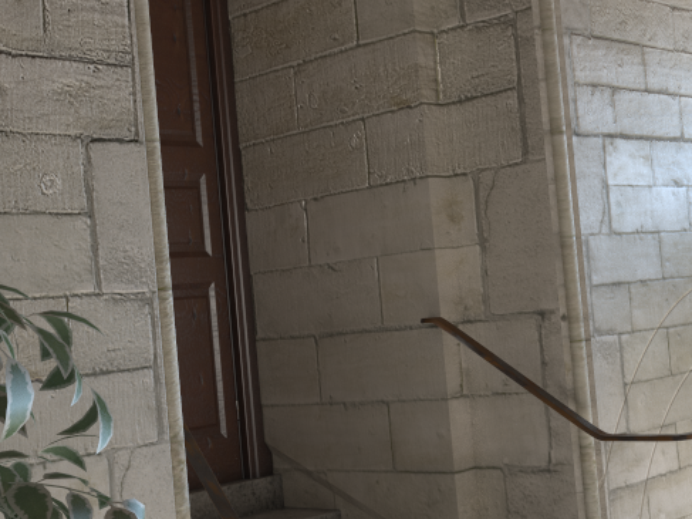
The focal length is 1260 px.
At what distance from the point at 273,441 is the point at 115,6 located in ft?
6.39

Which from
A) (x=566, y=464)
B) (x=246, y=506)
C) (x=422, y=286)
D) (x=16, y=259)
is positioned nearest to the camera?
(x=16, y=259)

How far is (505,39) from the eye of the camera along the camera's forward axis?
3367 millimetres

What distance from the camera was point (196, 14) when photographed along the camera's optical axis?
3975mm

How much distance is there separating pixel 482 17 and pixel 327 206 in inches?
28.9

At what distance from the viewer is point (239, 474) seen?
3.93 metres

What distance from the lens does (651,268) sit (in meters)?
3.51

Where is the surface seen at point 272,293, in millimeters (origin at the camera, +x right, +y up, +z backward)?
(-227, -106, -3926)

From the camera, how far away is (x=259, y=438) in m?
3.96

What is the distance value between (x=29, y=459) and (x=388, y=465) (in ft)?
5.44

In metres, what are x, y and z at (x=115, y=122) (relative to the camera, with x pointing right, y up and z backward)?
(-0.41, 0.24, -2.27)

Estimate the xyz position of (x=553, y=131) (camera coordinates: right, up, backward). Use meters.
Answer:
(0.54, 0.34, -3.27)

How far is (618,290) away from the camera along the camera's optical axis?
338cm

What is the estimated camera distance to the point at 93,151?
2232mm

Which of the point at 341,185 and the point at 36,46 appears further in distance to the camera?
the point at 341,185

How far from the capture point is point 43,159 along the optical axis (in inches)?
85.1

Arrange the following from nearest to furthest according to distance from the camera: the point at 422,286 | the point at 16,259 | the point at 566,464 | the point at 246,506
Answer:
the point at 16,259 < the point at 566,464 < the point at 422,286 < the point at 246,506

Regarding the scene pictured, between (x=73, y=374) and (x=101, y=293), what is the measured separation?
83 cm

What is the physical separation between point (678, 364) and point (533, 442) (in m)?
0.54

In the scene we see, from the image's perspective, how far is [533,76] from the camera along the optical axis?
331 centimetres

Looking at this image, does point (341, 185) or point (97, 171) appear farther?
point (341, 185)

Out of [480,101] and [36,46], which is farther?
[480,101]

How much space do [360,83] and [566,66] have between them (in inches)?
25.0
